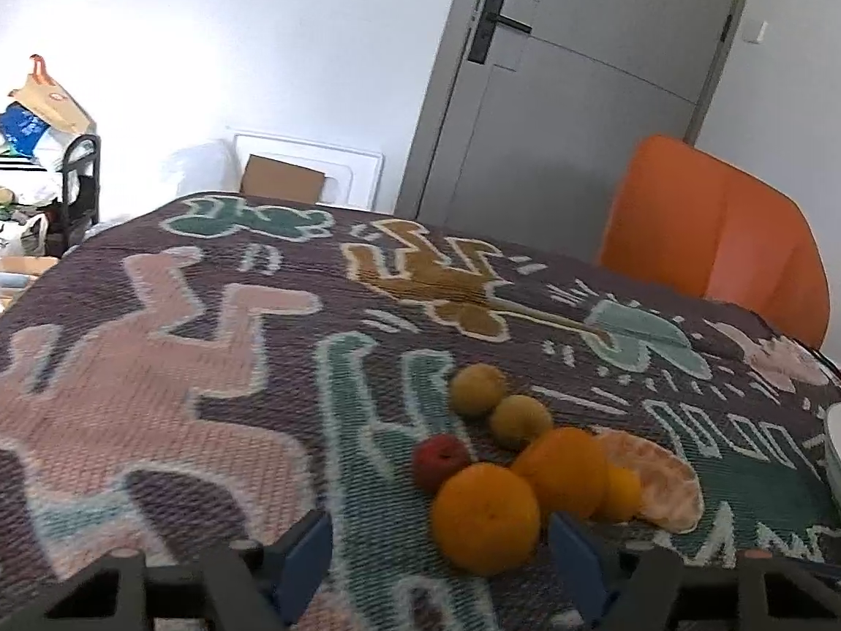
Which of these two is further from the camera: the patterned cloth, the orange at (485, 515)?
The patterned cloth.

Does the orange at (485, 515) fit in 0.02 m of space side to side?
No.

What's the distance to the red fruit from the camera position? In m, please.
0.209 m.

